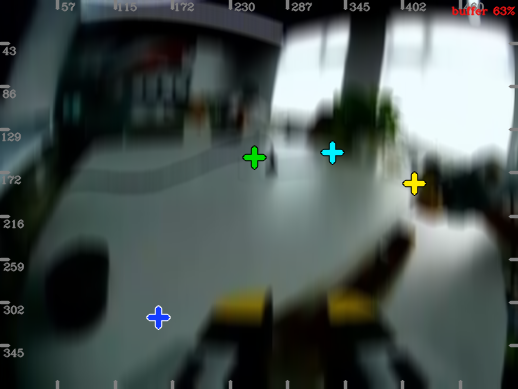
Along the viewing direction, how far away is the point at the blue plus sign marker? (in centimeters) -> 14.1 centimeters
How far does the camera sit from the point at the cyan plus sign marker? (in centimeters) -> 107.6 centimeters
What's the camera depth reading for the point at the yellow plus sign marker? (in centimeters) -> 67.5 centimeters
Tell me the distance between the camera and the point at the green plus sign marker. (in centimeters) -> 73.1 centimeters
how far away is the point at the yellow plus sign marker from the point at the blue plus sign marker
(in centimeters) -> 85.6 centimeters
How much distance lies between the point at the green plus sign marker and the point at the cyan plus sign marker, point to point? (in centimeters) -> 52.6 centimeters
